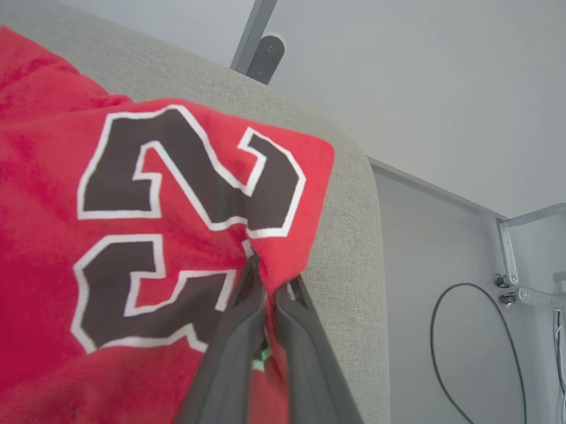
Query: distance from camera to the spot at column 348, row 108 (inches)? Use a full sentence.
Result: The z-distance from the camera to the spot at column 348, row 108 is 22.6 inches.
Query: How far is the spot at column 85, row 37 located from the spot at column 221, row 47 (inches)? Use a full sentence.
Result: From the spot at column 85, row 37 to the spot at column 221, row 47 it is 8.8 inches.
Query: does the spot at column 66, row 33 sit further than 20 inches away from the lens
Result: nope
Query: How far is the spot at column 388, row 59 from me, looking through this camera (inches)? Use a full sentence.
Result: The spot at column 388, row 59 is at a depth of 19.0 inches.
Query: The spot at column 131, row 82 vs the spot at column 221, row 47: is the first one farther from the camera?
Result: nope
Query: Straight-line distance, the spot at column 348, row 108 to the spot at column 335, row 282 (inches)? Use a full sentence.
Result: Going straight from the spot at column 348, row 108 to the spot at column 335, row 282 covers 17.4 inches.
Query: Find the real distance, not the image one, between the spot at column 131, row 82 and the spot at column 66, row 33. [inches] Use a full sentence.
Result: A string stretched from the spot at column 131, row 82 to the spot at column 66, row 33 would measure 2.5 inches.
